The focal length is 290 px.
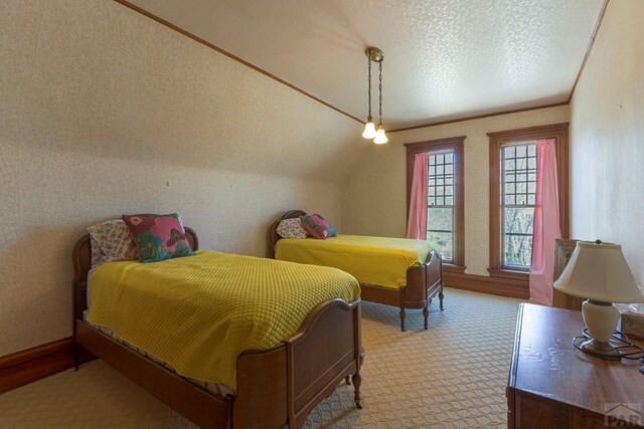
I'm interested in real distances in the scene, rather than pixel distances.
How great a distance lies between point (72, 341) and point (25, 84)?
6.47ft

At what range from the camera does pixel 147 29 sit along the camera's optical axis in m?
2.10

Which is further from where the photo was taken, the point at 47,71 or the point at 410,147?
the point at 410,147

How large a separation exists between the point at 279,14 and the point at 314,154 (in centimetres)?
252

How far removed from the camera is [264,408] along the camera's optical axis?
1258 millimetres

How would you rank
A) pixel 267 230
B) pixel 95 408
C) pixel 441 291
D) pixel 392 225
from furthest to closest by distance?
1. pixel 392 225
2. pixel 267 230
3. pixel 441 291
4. pixel 95 408

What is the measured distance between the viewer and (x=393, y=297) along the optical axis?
3.00 metres

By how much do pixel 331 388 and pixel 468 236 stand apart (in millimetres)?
3526

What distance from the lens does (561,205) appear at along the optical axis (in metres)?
3.74

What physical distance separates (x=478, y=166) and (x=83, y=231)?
4814 mm

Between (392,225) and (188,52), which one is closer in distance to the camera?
(188,52)

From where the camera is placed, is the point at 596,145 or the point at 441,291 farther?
the point at 441,291

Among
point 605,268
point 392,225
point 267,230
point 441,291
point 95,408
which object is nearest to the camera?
point 605,268

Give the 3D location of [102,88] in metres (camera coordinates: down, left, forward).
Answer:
(-0.96, 1.69, 2.21)

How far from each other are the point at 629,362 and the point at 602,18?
7.62 ft

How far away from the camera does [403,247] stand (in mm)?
3213

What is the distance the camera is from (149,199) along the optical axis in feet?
9.48

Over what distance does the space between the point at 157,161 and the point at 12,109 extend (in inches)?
42.5

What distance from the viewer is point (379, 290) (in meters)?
3.10

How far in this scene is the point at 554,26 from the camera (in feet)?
7.22

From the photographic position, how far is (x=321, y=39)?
235cm

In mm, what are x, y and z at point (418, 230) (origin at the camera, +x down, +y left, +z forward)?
(266, -1585, 4754)

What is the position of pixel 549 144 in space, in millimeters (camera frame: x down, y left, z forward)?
(-933, -3018, 3816)
